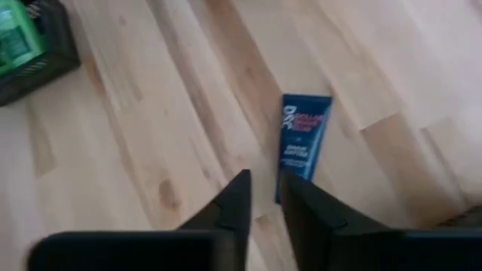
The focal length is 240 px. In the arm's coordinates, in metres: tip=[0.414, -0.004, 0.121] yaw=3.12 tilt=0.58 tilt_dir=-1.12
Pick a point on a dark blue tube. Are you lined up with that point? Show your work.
Dark blue tube: at (306, 109)
Going straight down, the gripper lands at: (295, 174)
Offset right in the image ≈ 0.013 m
Offset up in the image ≈ 0.058 m
Image right, in the arm's axes = (cos(yaw), sin(yaw)) = (cos(3.12), sin(3.12)) = (-1.000, 0.022)
Image up, in the arm's axes = (-sin(yaw), cos(yaw)) = (-0.022, -1.000)
Move = offset right · image right + offset up · image up = 0.013 · (-1.000, 0.022) + 0.058 · (-0.022, -1.000) = (-0.014, -0.058) m
Target = tip + move = (0.414, -0.004) + (-0.014, -0.058) = (0.400, -0.062) m
Length of the move = √((-0.014)² + (-0.058)²) = 0.060 m
Lined up (within 0.02 m)? 0.060 ≥ 0.02, so no
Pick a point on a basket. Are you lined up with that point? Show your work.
Basket: at (57, 61)
Going straight down, the gripper lands at: (295, 174)
Offset right in the image ≈ -0.253 m
Offset up in the image ≈ 0.123 m
Image right, in the arm's axes = (cos(yaw), sin(yaw)) = (cos(3.12), sin(3.12)) = (-1.000, 0.022)
Image up, in the arm's axes = (-sin(yaw), cos(yaw)) = (-0.022, -1.000)
Move = offset right · image right + offset up · image up = -0.253 · (-1.000, 0.022) + 0.123 · (-0.022, -1.000) = (0.250, -0.129) m
Target = tip + move = (0.414, -0.004) + (0.250, -0.129) = (0.664, -0.133) m
Length of the move = √(0.250² + (-0.129)²) = 0.281 m
Lined up (within 0.02 m)? 0.281 ≥ 0.02, so no
